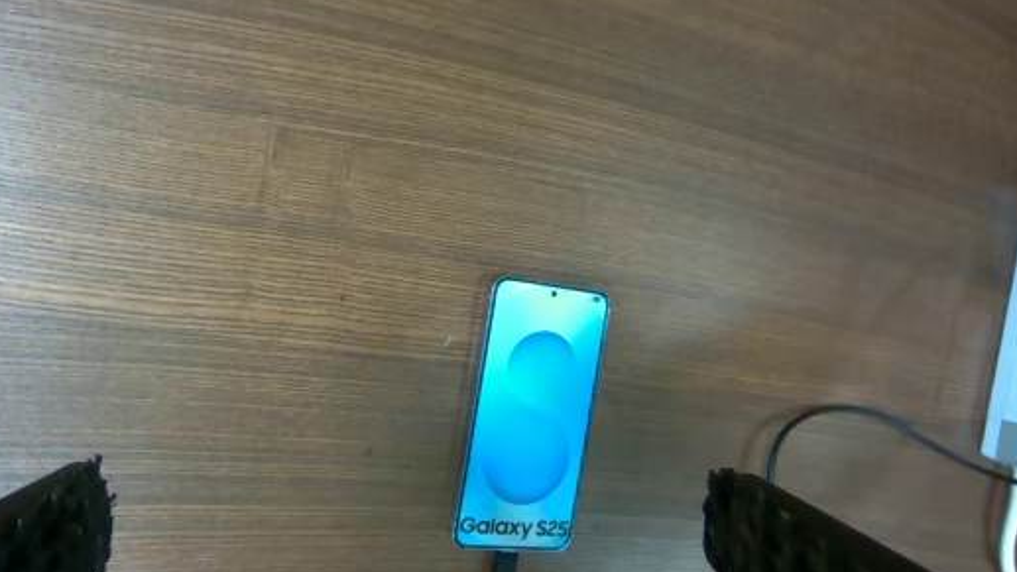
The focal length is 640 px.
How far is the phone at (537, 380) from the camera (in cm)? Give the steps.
Real size ≈ 14.4 cm
Edge pixels: (509, 548), (553, 286)
Apparent size = √((553 - 509)² + (548 - 286)²) = 266 px
Distance from the camera = focal length · real size / apparent size = 640 · 14.4 / 266 = 34.6 cm
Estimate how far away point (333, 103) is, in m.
0.313
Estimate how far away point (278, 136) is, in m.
0.307
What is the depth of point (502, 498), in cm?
34.2
